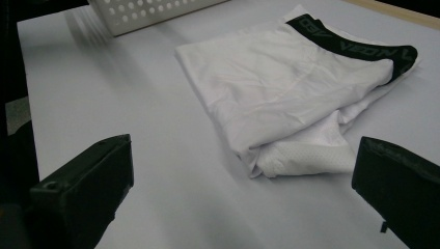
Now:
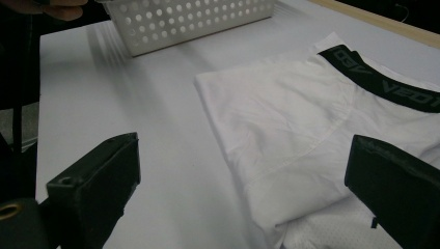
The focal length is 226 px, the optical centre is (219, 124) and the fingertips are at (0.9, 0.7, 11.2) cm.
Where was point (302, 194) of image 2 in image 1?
[271, 126]
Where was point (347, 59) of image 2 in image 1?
[310, 26]
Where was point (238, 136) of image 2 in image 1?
[216, 93]
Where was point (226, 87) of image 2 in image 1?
[205, 56]
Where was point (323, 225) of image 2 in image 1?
[288, 147]
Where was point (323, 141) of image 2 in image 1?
[289, 90]
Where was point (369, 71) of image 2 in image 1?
[330, 34]
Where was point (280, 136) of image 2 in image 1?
[253, 90]
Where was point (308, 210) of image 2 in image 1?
[276, 135]
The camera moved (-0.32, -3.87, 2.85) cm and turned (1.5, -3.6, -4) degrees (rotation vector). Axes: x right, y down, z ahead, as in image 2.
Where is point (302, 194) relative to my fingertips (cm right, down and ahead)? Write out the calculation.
Same point in image 1: (271, 126)
Lens distortion: small
Corrected for the turn = (271, 126) rotated by (-1.5, 3.6, 4) degrees = (286, 136)
Shift in y = 136 - 194 = -58 px
Pixels from centre = 136 - 124 = 12 px
Depth = (focal length * move down - pixels from centre * move ahead) / shift = (226 * (-3.87) - 12 * 2.85) / (-58) = (-874.62 - 34.2) / (-58) = -908.82 / (-58) = 15.7 cm
Right of the camera = (x - centre x) * depth / focal length = (302 - 219) * 15.7 / 226 = 5.8 cm
Down from the camera = (y - centre y) * depth / focal length = (194 - 124) * 15.7 / 226 = 4.9 cm
Offset = (right, down, depth) - fingertips = (5.8, 4.9, 15.7) - (0.9, 0.7, 11.2) = (4.9, 4.2, 4.5) cm
If I closed now, would that point be between the fingertips? no
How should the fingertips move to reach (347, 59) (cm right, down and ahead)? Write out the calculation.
Same point in image 1: (310, 26)
Lens distortion: small
Corrected for the turn = (310, 26) rotated by (-1.5, 3.6, 4) degrees = (332, 37)
Shift in y = 37 - 59 = -22 px
Pixels from centre = 37 - 124 = -87 px
Depth = (focal length * move down - pixels from centre * move ahead) / shift = (226 * (-3.87) - (-87) * 2.85) / (-22) = (-874.62 - (-247.95)) / (-22) = -626.67 / (-22) = 28.5 cm
Right of the camera = (x - centre x) * depth / focal length = (347 - 219) * 28.5 / 226 = 16.1 cm
Down from the camera = (y - centre y) * depth / focal length = (59 - 124) * 28.5 / 226 = -8.2 cm
Offset = (right, down, depth) - fingertips = (16.1, -8.2, 28.5) - (0.9, 0.7, 11.2) = (15.2, -8.9, 17.3) cm
If I closed now, would that point be between the fingertips? no
